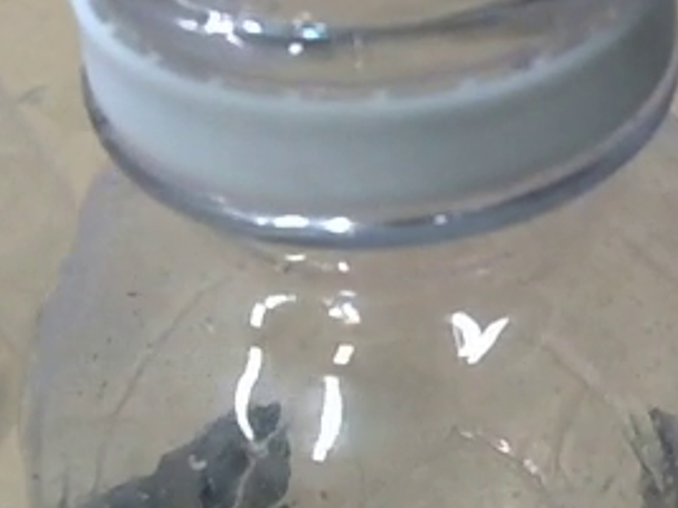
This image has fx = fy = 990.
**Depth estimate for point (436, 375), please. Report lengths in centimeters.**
6.6 centimeters

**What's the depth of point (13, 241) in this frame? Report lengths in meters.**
0.406 meters

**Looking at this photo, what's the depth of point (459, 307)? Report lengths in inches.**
2.6 inches

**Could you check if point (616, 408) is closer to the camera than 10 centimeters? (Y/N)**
Y

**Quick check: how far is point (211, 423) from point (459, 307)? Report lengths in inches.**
0.7 inches

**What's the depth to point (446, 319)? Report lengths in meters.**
0.066 meters

